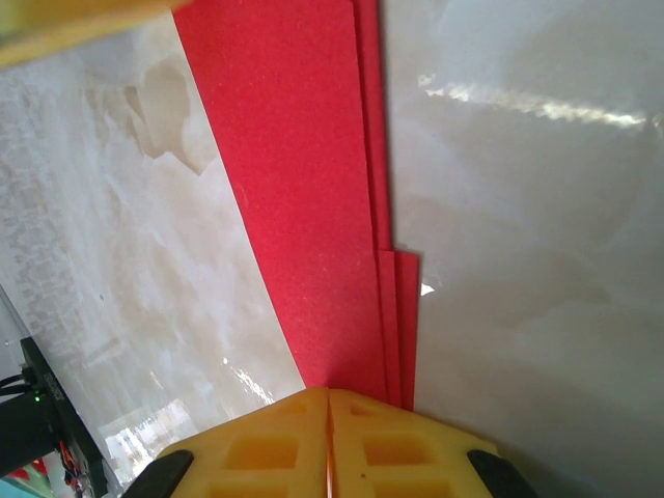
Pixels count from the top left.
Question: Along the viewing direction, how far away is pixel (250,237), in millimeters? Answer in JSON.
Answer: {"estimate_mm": 95}

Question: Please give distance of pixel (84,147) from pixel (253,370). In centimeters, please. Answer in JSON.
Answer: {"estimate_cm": 12}

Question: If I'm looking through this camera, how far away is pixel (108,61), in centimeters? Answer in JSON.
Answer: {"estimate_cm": 13}

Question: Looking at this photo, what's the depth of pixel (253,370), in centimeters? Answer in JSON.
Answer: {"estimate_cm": 11}

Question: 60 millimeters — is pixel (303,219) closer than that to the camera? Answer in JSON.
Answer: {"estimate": false}

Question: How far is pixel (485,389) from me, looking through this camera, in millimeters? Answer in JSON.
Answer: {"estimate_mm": 62}

